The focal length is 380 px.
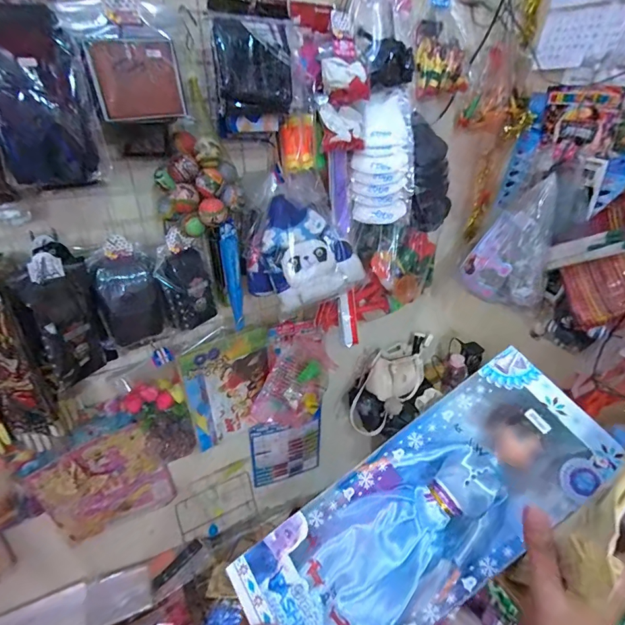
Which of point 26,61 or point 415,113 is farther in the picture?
point 415,113

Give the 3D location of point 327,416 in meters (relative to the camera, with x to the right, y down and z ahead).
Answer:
(0.059, 0.395, 1.431)

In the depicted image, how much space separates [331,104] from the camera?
0.78 m

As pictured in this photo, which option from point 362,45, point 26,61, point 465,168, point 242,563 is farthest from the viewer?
point 465,168

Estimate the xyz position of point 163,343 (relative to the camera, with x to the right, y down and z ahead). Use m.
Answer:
(-0.356, 0.073, 0.901)

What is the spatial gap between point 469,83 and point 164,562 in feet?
5.54

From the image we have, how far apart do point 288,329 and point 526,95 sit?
90.5cm

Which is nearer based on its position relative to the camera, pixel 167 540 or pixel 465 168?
pixel 465 168

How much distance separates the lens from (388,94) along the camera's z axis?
825mm

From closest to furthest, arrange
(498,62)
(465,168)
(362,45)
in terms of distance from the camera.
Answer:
(362,45) < (498,62) < (465,168)

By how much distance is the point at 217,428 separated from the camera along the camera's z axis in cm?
104.7

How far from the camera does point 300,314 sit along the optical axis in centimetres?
109.8

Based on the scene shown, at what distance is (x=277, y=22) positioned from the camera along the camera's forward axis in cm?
62.9

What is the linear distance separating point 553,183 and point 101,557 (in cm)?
165.4

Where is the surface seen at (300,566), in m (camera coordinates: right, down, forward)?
(-0.010, 0.217, 0.321)

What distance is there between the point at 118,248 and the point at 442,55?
836mm

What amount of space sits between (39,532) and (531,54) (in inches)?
68.95

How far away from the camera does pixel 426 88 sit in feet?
2.86

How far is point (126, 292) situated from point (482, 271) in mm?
924

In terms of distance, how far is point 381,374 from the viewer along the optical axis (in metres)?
1.26

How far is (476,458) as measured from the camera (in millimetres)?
329

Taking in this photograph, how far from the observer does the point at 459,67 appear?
35.43 inches

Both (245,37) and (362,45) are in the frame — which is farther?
(362,45)
